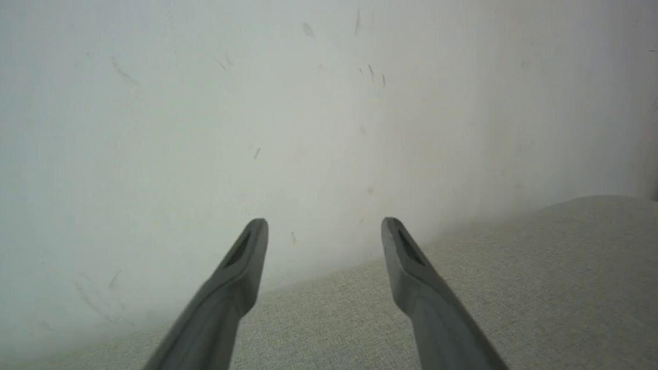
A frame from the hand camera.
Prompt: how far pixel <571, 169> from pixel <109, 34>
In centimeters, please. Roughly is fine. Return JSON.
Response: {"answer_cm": 77}

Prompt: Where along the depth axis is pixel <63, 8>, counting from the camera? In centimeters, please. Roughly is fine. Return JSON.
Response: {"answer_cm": 27}

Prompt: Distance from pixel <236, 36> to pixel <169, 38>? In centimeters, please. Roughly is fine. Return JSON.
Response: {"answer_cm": 7}

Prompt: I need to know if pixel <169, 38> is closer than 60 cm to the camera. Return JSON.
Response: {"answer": true}

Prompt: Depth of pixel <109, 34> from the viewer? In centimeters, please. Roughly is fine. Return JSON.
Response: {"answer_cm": 29}

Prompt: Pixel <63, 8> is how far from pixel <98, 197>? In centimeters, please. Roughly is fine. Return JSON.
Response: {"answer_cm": 19}

